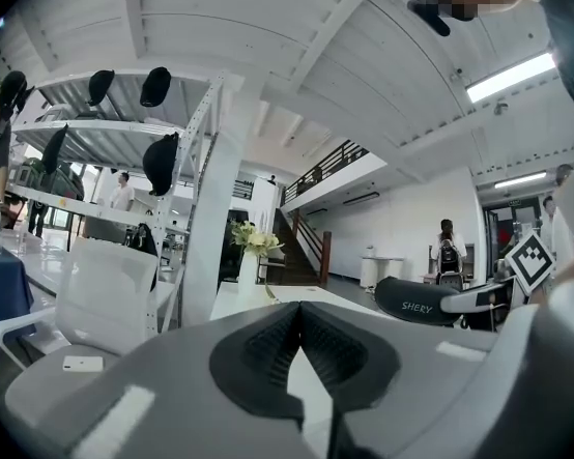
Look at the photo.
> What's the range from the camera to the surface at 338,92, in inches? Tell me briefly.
The surface at 338,92 sits 58.5 in from the camera.
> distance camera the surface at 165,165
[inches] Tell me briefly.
The surface at 165,165 sits 20.3 in from the camera.
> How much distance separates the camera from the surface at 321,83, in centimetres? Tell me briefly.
The surface at 321,83 appears at a camera distance of 140.4 cm.
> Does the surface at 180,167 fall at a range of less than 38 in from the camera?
Yes
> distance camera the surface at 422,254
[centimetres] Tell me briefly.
The distance from the camera to the surface at 422,254 is 255.0 cm.
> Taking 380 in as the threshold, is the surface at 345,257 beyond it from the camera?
No
